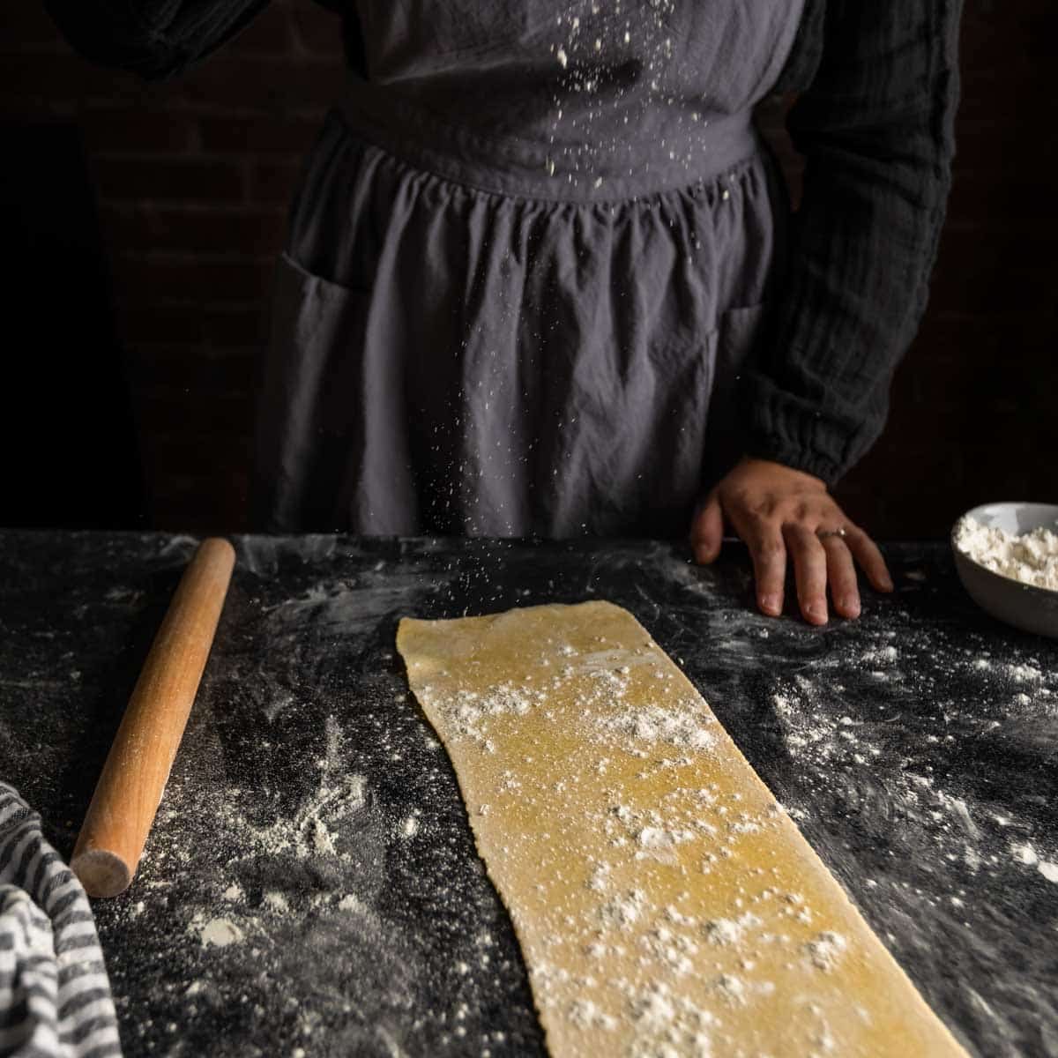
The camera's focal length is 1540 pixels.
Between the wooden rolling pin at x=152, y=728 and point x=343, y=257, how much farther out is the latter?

Around 0.36 m

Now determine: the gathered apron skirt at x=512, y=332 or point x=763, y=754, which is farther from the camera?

The gathered apron skirt at x=512, y=332

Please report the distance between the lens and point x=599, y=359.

Around 1.40 m

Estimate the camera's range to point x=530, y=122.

Around 1.33 m

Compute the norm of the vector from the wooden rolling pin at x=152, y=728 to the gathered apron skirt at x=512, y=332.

Around 0.52 m

